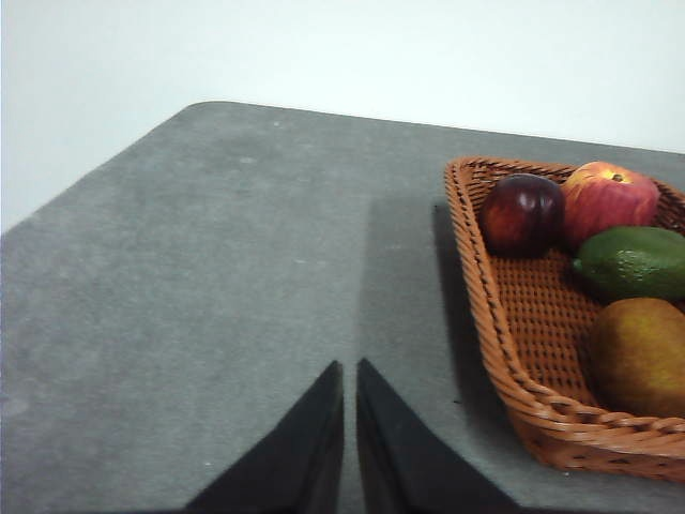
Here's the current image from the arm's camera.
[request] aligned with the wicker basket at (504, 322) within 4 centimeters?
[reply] no
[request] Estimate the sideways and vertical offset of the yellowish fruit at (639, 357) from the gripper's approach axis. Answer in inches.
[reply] 5.7 inches right, 2.5 inches down
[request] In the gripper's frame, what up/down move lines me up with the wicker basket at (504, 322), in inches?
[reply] 1.6 inches down
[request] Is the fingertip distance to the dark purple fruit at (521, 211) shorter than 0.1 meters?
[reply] no
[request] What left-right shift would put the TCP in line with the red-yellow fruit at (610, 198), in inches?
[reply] 7.4 inches right
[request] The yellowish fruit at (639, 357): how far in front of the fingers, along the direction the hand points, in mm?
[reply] approx. 111 millimeters
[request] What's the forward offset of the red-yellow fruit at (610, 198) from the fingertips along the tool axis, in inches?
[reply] approx. 9.6 inches
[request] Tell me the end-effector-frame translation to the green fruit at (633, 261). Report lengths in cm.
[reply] 18.3 centimeters right, 4.3 centimeters down, 19.3 centimeters forward
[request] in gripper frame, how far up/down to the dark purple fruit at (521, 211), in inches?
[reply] 0.9 inches down
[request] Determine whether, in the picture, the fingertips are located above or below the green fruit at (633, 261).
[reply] below
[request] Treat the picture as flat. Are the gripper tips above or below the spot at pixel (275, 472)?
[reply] above
